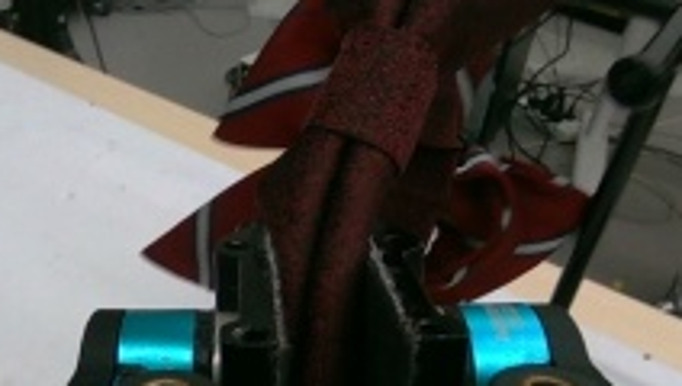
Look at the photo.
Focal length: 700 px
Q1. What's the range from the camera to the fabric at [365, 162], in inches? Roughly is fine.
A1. About 3 in from the camera.

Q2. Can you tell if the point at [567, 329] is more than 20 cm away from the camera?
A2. no

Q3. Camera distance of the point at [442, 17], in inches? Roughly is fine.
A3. Looks like 4 in.

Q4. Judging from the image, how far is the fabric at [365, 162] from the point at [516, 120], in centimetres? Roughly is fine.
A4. Roughly 204 cm in a straight line.

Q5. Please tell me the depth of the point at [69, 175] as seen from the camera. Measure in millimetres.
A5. Somewhere near 435 mm.

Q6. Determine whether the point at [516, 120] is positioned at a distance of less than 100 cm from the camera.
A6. no

